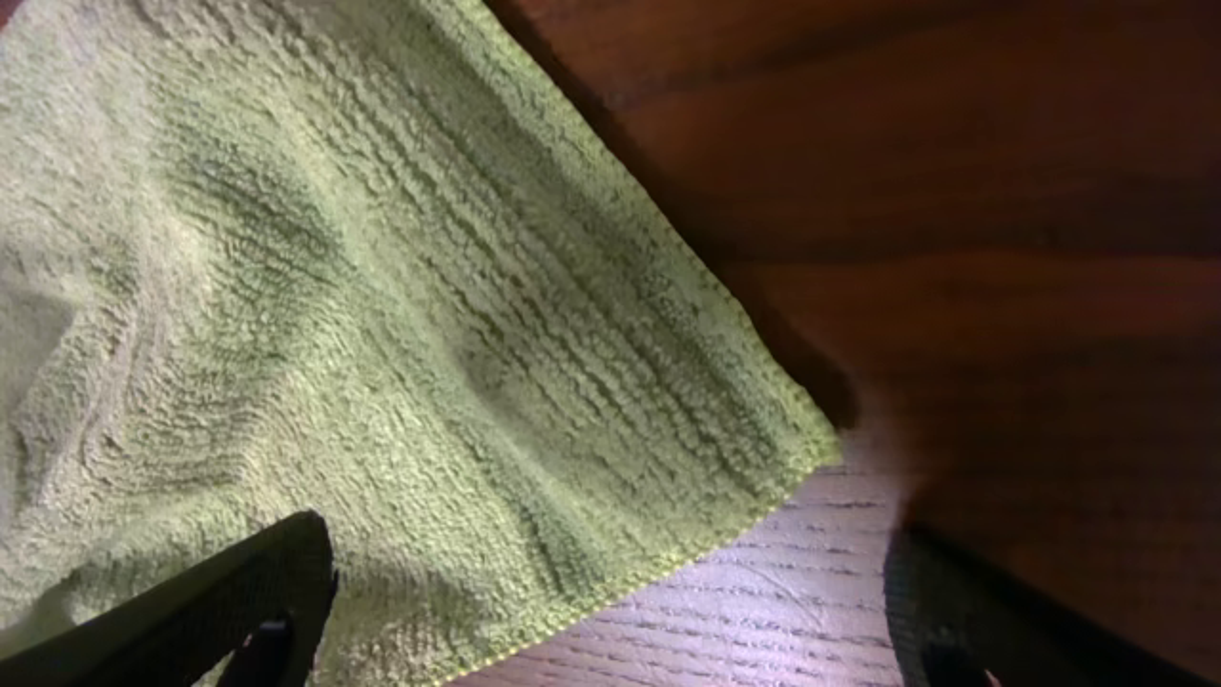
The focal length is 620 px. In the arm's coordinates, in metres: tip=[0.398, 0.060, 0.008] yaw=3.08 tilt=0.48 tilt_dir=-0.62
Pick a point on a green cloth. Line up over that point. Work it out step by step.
Green cloth: at (367, 313)
Where the gripper would land: (629, 538)
Gap right in the picture ≈ -0.060 m
Gap up in the picture ≈ 0.033 m
Picture right, in the arm's axes = (cos(yaw), sin(yaw)) = (cos(3.08), sin(3.08)) = (-0.998, 0.062)
Picture up, in the arm's axes = (-sin(yaw), cos(yaw)) = (-0.062, -0.998)
Move = gap right * picture right + gap up * picture up = -0.060 * (-0.998, 0.062) + 0.033 * (-0.062, -0.998) = (0.058, -0.037) m
New position = tip + move = (0.398, 0.060) + (0.058, -0.037) = (0.456, 0.023) m
Distance to move = sqrt(0.058^2 + (-0.037)^2) = 0.069 m
Lined up already (within 0.02 m)? 0.069 >= 0.02, so no
